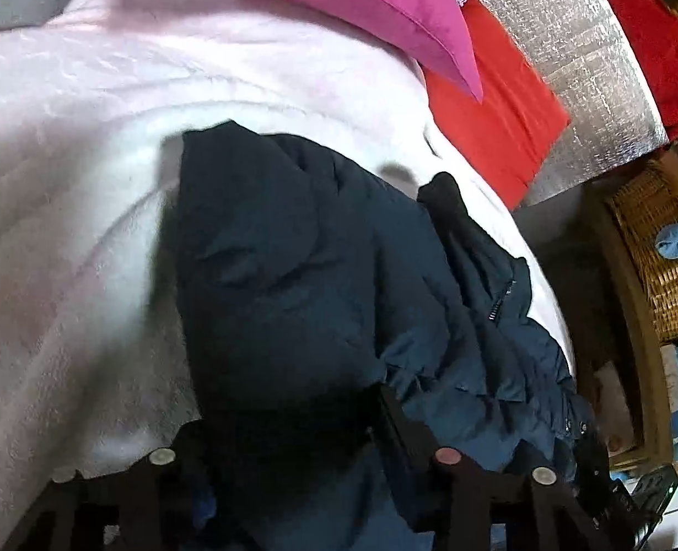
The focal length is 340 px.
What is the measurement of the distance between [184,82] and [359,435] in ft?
0.768

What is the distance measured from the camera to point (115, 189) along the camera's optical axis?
0.125 metres

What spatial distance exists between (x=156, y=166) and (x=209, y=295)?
8.1cm

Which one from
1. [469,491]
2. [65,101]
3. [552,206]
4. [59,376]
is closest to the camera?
[469,491]

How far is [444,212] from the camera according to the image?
0.907 feet

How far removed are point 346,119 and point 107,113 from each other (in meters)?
0.230

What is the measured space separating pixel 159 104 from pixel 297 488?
207 mm

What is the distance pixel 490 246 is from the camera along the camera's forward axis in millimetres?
267

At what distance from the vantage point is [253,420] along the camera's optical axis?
0.326 feet

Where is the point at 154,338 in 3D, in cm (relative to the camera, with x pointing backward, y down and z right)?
(-11.4, 2.3, -7.0)

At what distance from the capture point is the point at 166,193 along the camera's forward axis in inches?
5.59

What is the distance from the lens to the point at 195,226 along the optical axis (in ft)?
0.412

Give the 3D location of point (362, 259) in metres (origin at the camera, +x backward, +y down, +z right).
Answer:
(-0.171, -0.008, 0.012)

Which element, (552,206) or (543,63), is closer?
(543,63)

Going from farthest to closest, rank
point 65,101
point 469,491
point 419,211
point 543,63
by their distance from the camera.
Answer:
point 543,63, point 419,211, point 65,101, point 469,491

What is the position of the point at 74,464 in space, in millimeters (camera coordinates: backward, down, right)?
(-74, 62, -88)

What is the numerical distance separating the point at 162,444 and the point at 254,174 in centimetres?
12.2

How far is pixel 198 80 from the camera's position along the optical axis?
19.8cm

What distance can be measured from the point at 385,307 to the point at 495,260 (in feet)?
0.505

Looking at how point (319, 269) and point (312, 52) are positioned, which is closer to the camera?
point (319, 269)

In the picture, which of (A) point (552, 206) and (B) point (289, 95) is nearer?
(B) point (289, 95)

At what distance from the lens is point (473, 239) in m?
0.265

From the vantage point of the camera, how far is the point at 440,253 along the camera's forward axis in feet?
0.832
